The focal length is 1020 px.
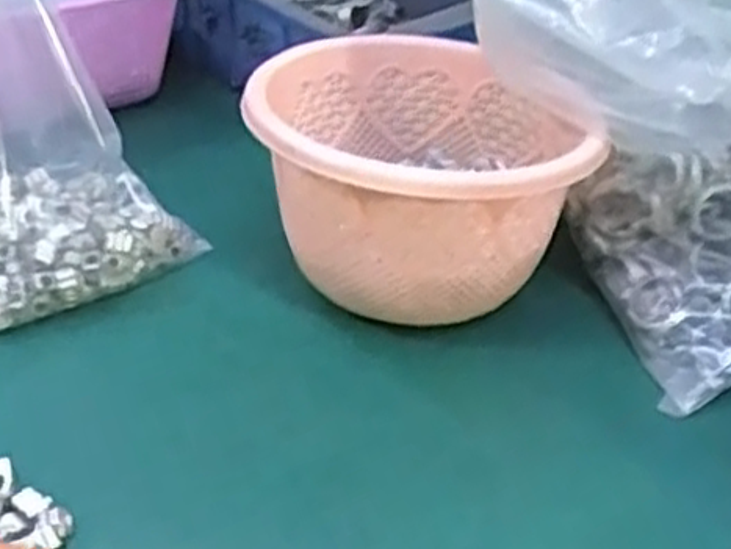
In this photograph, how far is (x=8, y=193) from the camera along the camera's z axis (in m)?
0.46

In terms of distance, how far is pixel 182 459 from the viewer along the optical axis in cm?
38.7

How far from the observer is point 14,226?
1.459 ft

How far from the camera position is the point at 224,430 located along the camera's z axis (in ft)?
1.29

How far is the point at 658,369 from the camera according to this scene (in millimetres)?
425

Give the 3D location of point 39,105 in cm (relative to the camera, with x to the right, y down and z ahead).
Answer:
(-17.3, -9.0, 55.6)

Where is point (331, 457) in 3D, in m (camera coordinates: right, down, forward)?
(-0.013, 0.068, 0.380)

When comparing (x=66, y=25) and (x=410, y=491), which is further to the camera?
(x=66, y=25)

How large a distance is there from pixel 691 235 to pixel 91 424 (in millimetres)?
258

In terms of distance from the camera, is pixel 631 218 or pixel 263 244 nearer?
pixel 631 218

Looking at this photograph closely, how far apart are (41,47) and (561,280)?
0.944 ft

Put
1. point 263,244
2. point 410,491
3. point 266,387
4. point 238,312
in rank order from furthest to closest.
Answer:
point 263,244, point 238,312, point 266,387, point 410,491

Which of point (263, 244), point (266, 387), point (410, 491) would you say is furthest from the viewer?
point (263, 244)

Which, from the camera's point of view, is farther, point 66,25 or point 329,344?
point 66,25

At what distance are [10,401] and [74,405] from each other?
0.03 meters

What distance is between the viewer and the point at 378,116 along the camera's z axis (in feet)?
1.65

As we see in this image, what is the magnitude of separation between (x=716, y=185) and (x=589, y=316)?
0.08 meters

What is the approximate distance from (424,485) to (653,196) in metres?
0.17

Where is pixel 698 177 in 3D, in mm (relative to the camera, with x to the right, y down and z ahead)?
(139, -41, 421)

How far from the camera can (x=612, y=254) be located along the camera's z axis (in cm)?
45.5

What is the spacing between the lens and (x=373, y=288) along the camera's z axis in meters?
0.42

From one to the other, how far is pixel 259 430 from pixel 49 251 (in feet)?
0.41

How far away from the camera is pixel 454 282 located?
413 millimetres
